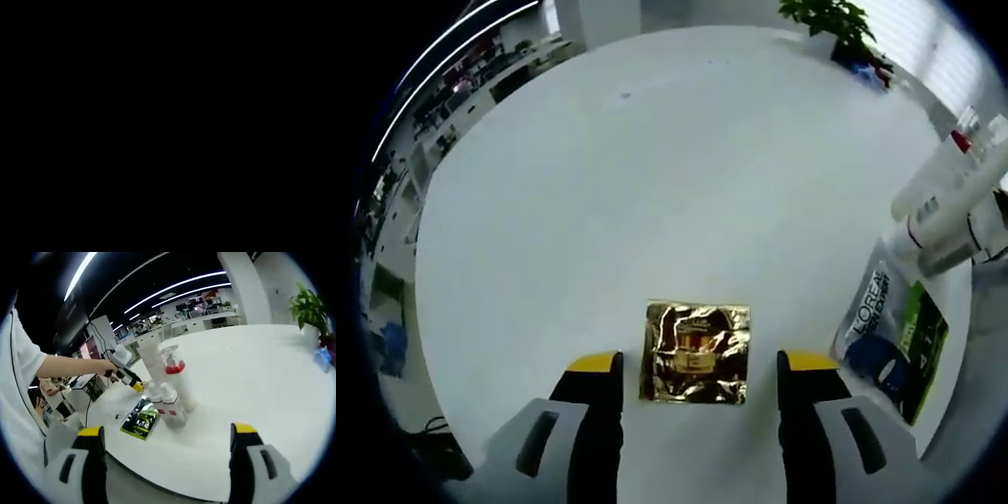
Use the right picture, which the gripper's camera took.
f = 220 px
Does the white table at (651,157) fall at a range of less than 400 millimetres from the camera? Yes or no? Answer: yes
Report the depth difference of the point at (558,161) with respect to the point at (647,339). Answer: 63 millimetres
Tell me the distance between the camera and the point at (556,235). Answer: 155 millimetres
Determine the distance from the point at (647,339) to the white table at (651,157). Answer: 152 millimetres
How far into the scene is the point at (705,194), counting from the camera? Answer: 167 millimetres
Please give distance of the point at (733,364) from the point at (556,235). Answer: 161 millimetres
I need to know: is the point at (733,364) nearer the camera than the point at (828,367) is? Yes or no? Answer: no
